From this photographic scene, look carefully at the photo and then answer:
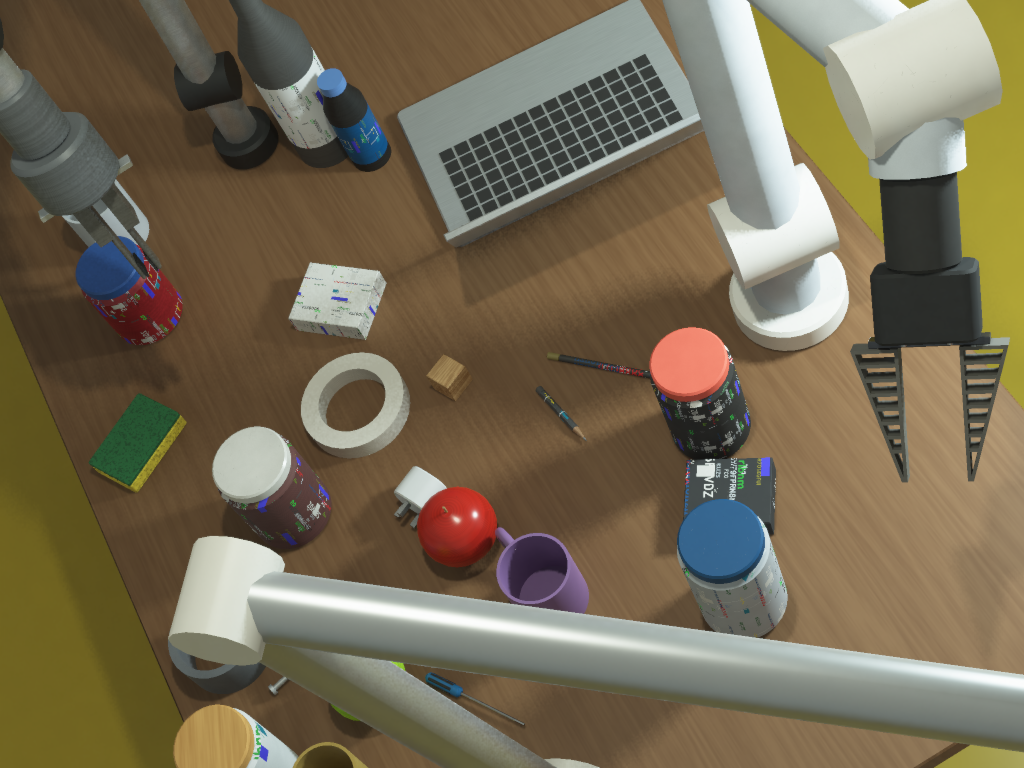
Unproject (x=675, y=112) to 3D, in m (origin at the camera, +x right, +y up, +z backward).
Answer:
(0.183, 0.303, -1.933)

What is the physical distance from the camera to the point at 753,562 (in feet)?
4.938

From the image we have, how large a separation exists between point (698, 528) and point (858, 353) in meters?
0.275

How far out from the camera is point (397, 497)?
178.4 centimetres

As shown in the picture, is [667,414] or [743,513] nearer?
[743,513]

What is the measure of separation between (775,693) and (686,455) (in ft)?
2.400

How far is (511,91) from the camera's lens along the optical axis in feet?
6.597

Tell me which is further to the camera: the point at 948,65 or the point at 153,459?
the point at 153,459

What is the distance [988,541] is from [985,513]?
0.094 ft

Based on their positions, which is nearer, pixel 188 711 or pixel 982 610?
pixel 982 610

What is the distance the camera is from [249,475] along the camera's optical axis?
1713 millimetres

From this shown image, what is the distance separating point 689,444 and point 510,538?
0.655 ft

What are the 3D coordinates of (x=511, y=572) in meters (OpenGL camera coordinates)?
(0.000, -0.183, -1.679)

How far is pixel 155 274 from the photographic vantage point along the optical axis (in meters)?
1.932

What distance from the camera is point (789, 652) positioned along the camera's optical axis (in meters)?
1.018

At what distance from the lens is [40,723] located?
101.00 inches

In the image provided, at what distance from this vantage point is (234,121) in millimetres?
2019

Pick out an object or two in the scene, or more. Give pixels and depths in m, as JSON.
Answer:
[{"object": "box", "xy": [733, 484], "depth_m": 1.680}, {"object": "jar", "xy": [699, 394], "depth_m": 1.611}]
